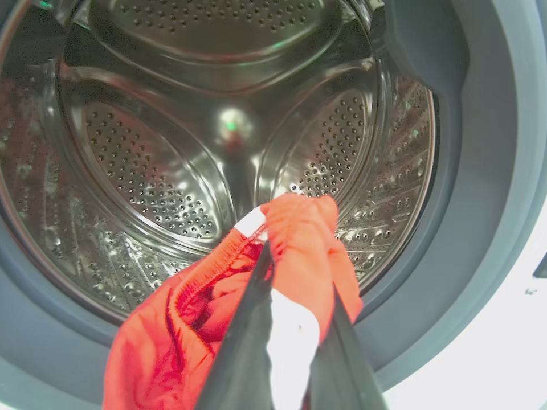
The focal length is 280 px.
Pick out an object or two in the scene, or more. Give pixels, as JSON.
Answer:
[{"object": "steel drum", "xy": [152, 171]}, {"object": "red cloth", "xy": [306, 228]}]

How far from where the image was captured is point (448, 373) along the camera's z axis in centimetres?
19.1

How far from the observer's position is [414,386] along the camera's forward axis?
0.640 ft

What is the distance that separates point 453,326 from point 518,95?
137 mm

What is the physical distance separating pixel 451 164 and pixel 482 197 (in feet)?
0.113

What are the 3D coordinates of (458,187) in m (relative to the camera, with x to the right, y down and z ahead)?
(0.117, -0.011, 0.164)

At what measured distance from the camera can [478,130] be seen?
142 millimetres

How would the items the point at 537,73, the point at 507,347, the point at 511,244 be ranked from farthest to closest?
1. the point at 507,347
2. the point at 511,244
3. the point at 537,73

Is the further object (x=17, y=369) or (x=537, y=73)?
(x=17, y=369)

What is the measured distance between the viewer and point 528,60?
10.4 centimetres

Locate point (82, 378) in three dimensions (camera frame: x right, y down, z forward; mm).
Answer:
(-125, 114, 178)

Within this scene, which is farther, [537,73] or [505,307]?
[505,307]

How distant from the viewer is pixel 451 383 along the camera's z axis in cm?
19.6

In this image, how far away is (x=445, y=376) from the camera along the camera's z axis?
0.630 ft

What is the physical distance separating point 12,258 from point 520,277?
34.0cm

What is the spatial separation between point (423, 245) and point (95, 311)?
268 millimetres

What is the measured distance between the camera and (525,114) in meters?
0.112

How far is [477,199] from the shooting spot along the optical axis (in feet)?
0.485
